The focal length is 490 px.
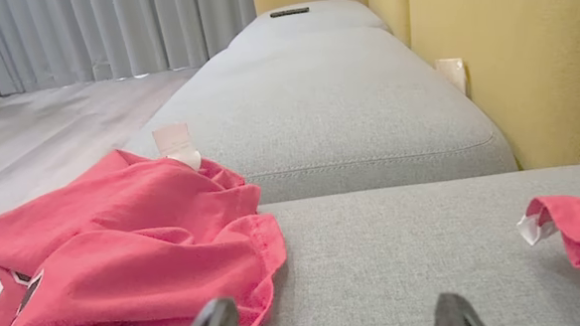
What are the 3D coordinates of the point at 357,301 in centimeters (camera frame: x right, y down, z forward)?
(3.5, 7.3, 25.1)

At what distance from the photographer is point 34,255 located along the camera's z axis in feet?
0.882

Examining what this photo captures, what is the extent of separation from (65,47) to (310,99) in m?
3.509

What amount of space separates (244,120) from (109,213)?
437 millimetres

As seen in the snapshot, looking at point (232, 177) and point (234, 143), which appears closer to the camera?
point (232, 177)

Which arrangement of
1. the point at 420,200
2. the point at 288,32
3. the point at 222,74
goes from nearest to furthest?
the point at 420,200, the point at 222,74, the point at 288,32

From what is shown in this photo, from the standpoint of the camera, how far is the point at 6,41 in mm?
3796

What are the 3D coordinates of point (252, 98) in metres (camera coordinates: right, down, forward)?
(-0.056, -0.095, 0.804)

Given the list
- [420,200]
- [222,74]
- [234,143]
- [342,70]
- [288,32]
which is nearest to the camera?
[420,200]

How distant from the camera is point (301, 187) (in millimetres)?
598

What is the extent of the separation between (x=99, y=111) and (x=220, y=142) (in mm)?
2353

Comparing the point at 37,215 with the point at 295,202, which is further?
the point at 295,202

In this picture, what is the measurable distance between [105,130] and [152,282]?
2318 mm

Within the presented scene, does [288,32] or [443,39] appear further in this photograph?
[288,32]

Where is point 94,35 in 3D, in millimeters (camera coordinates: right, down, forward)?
(-1344, -855, 3766)

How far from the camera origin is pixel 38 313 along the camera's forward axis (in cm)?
20.6

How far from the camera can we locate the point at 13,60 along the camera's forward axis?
3.844m

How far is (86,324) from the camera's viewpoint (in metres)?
0.209

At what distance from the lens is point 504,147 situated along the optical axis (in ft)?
2.015

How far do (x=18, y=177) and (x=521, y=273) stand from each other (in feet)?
6.681

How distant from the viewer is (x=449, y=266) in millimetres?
269

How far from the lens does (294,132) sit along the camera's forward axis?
25.87 inches

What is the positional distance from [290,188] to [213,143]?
13.3cm
